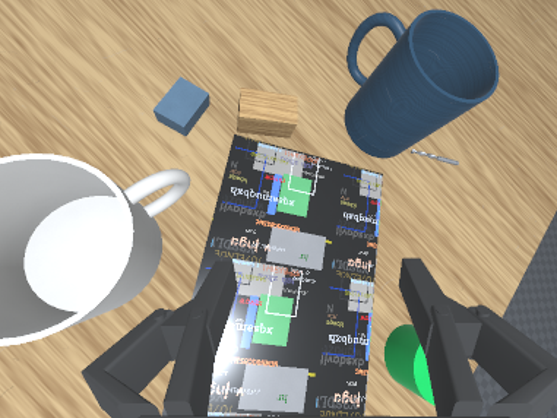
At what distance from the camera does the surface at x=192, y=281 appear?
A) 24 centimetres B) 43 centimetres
A
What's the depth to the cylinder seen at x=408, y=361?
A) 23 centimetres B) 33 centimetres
A
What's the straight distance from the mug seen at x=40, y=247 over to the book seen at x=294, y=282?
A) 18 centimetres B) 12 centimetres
A
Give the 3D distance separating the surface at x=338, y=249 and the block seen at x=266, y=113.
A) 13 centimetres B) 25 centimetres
A
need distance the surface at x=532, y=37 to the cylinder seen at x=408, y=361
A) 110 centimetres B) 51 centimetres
B
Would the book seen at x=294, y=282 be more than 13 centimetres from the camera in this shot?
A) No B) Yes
B
